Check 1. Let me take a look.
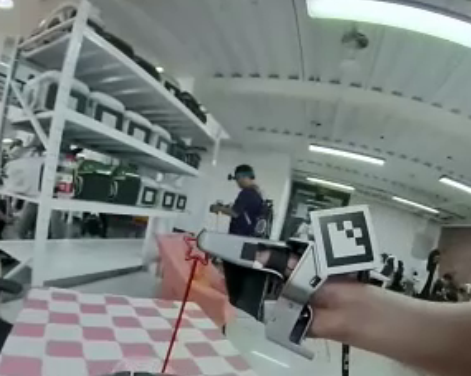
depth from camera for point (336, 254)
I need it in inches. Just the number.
9.9
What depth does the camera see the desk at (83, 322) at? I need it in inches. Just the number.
19.7
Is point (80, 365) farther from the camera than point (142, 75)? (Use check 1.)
No.
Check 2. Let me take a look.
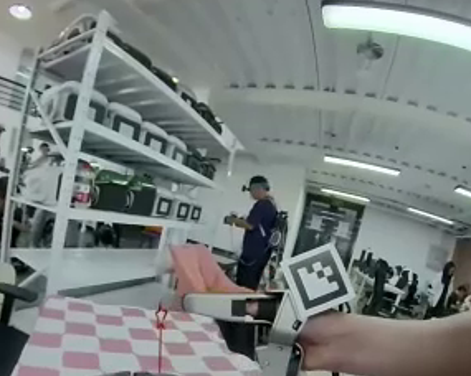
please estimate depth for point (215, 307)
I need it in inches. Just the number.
11.2
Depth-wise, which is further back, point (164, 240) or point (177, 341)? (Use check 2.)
point (164, 240)
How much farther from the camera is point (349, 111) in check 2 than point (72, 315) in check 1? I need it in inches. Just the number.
104.2
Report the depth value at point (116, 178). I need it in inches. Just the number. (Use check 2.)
56.6
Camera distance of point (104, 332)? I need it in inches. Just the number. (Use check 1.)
19.6
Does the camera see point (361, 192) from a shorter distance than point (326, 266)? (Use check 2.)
No.
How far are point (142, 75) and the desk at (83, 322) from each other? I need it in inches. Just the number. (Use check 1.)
57.3
